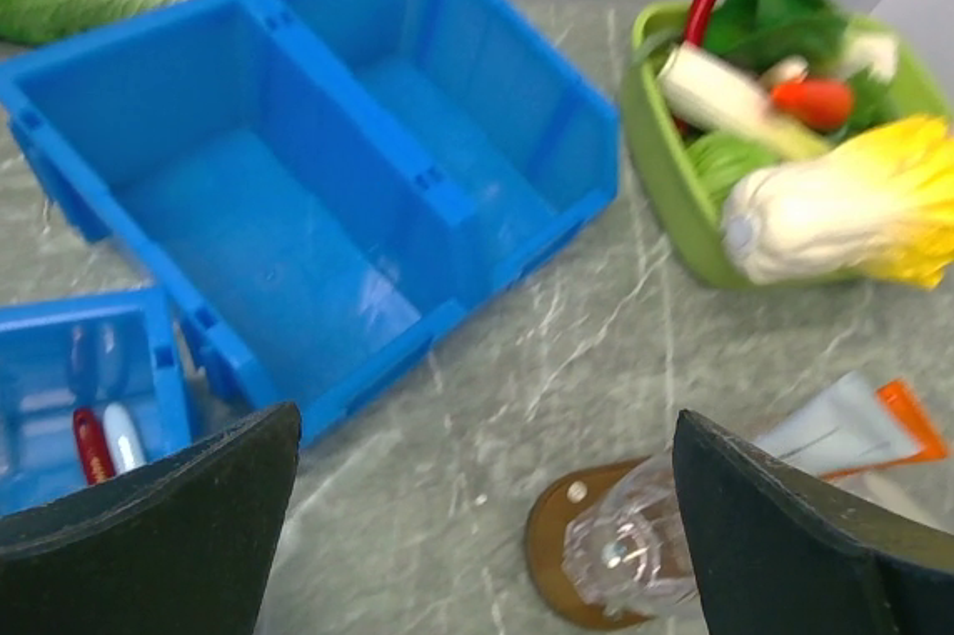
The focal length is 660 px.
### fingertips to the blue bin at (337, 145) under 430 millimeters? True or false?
true

